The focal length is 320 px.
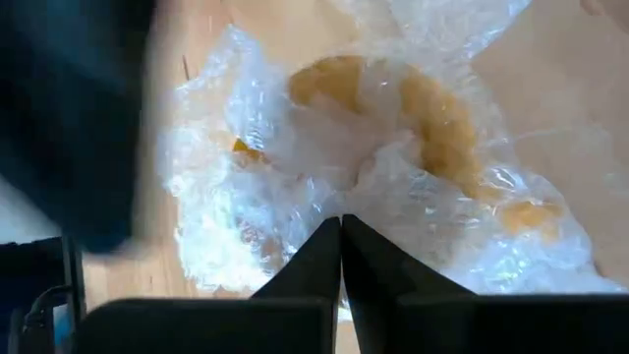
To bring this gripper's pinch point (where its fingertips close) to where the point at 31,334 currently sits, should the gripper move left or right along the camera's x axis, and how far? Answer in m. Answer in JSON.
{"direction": "left", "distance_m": 0.199}

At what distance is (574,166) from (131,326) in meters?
0.219

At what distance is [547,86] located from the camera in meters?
0.189

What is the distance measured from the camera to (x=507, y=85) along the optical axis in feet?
0.641

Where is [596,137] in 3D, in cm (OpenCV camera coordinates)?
(15.8, -2.3, 17.6)

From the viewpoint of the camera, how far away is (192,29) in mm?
278

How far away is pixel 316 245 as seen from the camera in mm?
80

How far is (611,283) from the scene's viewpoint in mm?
160

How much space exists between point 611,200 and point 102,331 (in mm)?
225

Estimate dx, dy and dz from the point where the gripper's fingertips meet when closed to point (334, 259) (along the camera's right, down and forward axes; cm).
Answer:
(-0.6, 0.0, -3.6)

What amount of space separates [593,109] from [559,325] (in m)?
0.203

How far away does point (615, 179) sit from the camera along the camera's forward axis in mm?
170

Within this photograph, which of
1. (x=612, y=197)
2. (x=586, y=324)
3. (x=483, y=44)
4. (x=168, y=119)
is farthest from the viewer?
(x=168, y=119)

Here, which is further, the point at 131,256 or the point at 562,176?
the point at 131,256

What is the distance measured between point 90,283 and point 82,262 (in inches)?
0.80

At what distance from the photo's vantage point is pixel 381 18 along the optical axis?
23.0cm

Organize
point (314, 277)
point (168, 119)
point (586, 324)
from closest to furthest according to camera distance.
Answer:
point (586, 324), point (314, 277), point (168, 119)

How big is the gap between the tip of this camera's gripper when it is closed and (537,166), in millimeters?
140

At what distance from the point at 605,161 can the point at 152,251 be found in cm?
29.5

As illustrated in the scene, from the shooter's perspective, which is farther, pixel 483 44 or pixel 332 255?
pixel 483 44

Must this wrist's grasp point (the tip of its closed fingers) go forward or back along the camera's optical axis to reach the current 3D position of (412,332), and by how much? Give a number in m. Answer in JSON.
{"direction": "back", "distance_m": 0.057}

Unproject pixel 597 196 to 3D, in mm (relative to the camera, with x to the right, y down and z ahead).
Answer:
(153, 10, 170)

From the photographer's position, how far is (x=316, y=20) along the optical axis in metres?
0.245

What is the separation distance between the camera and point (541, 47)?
0.195 m

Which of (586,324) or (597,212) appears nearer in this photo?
(586,324)

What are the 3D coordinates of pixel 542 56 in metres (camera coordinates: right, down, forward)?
(0.140, -0.074, 0.193)

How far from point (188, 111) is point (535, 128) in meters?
0.241
